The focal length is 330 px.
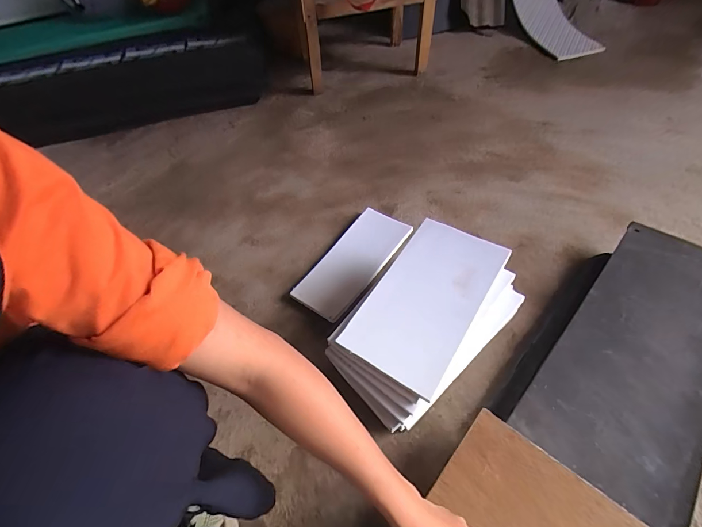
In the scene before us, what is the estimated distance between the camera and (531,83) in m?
1.123

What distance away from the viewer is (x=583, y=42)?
128.7 cm

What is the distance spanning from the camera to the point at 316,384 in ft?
0.948

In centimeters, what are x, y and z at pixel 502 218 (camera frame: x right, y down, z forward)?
(34.6, -10.3, 76.2)

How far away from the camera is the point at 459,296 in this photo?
1.685 ft

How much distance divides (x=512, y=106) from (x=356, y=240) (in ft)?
2.299

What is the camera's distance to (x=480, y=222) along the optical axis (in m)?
0.762

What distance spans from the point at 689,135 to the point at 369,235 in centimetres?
95.1

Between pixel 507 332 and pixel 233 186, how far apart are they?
0.781 m

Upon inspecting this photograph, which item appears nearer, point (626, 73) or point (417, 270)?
point (417, 270)

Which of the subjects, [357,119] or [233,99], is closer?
[357,119]

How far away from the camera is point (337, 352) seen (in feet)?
1.624

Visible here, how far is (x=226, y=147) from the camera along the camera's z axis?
1.043 m

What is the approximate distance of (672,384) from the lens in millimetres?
480

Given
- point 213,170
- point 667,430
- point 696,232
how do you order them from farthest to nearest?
1. point 213,170
2. point 696,232
3. point 667,430

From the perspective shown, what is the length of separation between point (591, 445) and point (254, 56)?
1316mm

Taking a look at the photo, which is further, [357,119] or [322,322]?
[357,119]

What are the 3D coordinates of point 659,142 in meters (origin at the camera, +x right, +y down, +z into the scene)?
(0.830, -0.326, 0.900)

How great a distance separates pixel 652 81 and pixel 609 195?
0.710 m

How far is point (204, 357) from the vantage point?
24.5 centimetres

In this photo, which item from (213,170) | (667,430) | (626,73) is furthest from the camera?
(626,73)

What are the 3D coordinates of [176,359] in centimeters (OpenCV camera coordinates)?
(-11.2, 6.1, 21.5)

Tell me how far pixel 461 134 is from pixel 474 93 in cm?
24.7
